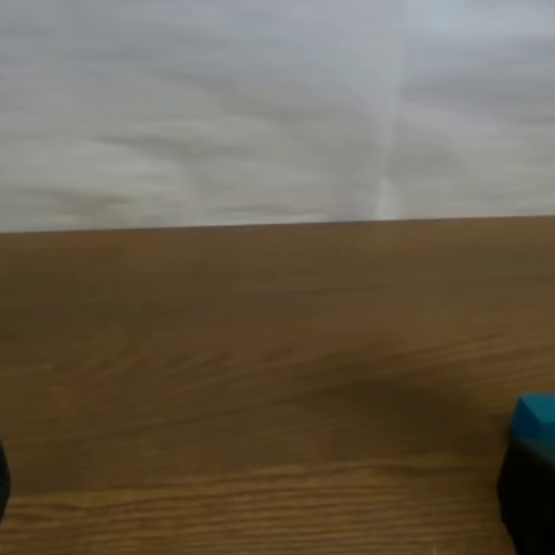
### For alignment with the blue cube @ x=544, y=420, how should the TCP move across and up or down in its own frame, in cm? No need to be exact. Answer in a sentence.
The in-plane displacement from the gripper axis to the blue cube @ x=544, y=420 amounts to 17 cm right and 15 cm down.

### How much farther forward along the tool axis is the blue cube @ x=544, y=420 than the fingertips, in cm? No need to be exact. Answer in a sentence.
The along-axis distance from the fingertips to the blue cube @ x=544, y=420 works out to 19 cm.

